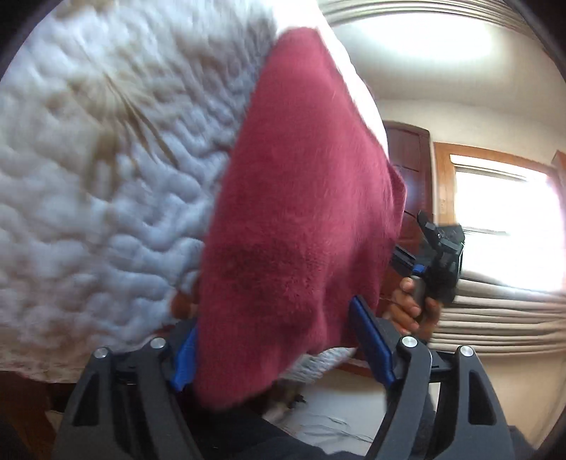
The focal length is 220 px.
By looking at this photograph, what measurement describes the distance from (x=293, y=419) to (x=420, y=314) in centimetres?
138.7

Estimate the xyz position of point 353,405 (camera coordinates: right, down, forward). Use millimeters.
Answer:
(435, 1025, 1009)

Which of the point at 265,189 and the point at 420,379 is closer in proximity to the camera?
the point at 420,379

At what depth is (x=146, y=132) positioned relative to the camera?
0.098 metres

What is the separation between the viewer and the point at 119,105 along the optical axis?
0.259 ft

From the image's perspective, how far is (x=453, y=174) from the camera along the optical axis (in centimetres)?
113.2

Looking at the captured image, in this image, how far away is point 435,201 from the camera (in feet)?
3.780

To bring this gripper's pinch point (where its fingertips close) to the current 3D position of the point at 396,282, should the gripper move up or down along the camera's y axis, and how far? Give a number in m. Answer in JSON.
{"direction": "down", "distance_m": 0.195}

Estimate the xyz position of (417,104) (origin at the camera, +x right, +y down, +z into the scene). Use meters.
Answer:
(1.246, -1.256, 1.426)

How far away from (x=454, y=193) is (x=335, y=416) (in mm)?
1660

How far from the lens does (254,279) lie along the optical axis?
0.094 metres

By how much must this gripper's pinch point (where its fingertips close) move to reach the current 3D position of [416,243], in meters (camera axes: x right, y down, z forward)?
(0.772, -0.014, 0.955)

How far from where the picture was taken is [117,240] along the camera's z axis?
9.4 centimetres

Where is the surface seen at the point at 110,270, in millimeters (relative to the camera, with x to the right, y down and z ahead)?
(-95, 16, 90)

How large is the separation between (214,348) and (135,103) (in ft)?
0.464

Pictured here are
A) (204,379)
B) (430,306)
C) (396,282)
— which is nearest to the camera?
(204,379)

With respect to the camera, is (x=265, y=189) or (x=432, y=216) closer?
(x=265, y=189)

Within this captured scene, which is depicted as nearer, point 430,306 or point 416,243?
point 430,306

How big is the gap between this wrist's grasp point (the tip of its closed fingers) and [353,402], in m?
1.383

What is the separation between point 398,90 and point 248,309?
2239mm

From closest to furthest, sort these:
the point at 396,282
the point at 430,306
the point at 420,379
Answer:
the point at 420,379 < the point at 430,306 < the point at 396,282

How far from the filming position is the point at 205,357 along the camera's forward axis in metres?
0.086

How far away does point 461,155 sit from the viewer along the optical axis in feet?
3.685

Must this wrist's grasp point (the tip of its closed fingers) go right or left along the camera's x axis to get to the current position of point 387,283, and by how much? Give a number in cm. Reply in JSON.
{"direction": "right", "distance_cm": 56.9}

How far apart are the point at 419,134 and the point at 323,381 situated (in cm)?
188.8

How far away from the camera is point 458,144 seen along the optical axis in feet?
3.785

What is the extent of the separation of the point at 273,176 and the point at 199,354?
92mm
